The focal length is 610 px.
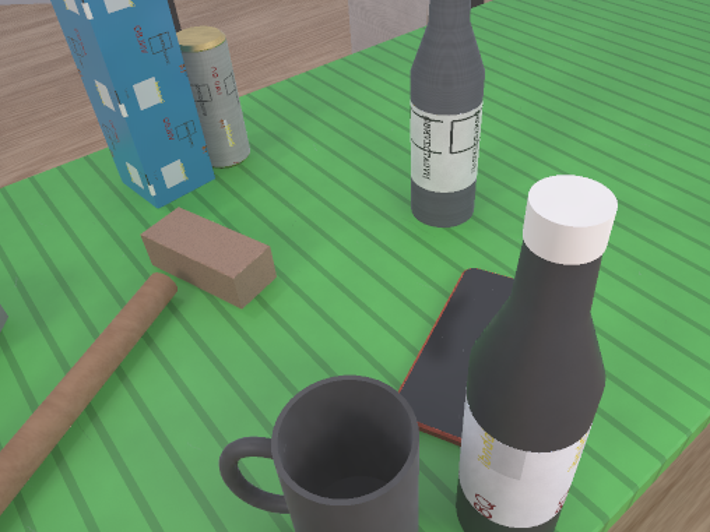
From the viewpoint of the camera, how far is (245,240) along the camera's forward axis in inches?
20.19

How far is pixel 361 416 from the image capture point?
34.0cm

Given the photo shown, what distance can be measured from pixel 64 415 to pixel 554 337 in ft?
1.097

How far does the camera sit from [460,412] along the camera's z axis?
40.9cm

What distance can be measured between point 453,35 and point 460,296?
199 millimetres

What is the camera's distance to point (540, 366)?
242mm

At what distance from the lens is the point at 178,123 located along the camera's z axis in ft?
1.925

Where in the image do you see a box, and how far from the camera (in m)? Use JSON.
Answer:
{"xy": [210, 256], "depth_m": 0.502}

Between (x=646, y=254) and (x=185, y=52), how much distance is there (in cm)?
45.0

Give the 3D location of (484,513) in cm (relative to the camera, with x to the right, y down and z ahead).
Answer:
(6.9, 13.1, 32.2)

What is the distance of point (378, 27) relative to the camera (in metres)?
2.417

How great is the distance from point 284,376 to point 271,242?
0.509 ft

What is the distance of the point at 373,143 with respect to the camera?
0.680 m

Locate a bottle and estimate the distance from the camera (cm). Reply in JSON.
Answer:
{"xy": [446, 94], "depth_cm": 47.5}

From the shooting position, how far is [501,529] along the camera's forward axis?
0.324m

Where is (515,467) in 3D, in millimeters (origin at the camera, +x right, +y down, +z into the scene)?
(74, 93, 279)
